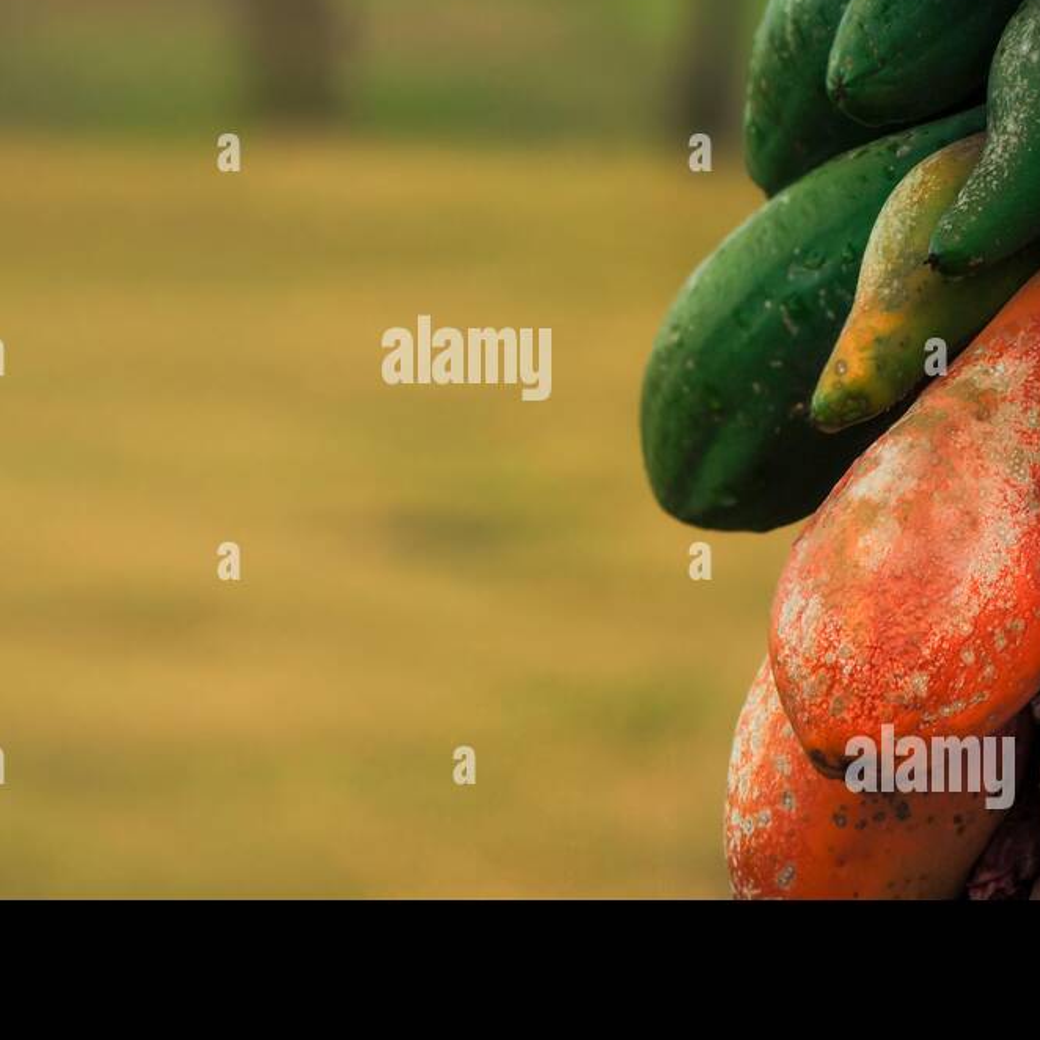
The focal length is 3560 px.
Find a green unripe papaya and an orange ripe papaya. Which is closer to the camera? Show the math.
Green unripe papaya: pixel (772, 346), depth ≈ 152.4 cm
Orange ripe papaya: pixel (965, 531), depth ≈ 130.9 cm
Depths: 130.9 < 152.4
Closer to the camera: orange ripe papaya
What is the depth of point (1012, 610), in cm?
130.5
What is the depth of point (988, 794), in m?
1.418
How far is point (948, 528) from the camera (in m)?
1.309
